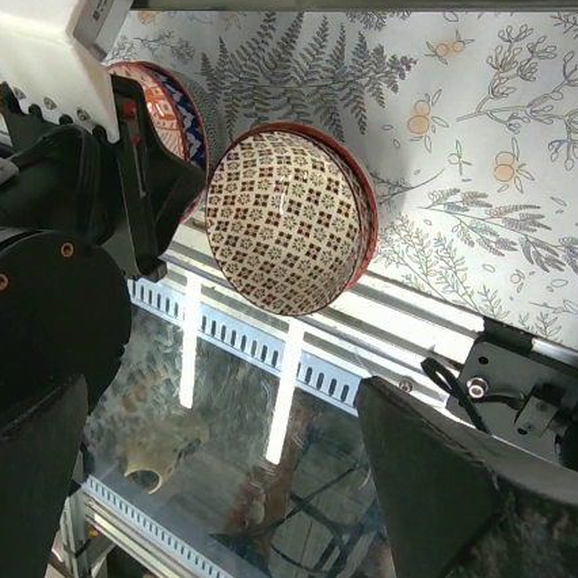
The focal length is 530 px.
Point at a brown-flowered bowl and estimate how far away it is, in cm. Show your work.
Location: (291, 223)
Edges: (225, 154), (354, 283)
Apparent size = sqrt((354 - 225)^2 + (283 - 154)^2) = 182 px
Physical size: about 11.4 cm
Distance from the camera = focal length * physical size / apparent size = 530 * 11.4 / 182 = 33.2 cm
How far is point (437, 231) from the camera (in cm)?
34.9
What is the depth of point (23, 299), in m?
0.143
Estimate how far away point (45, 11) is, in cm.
18.7
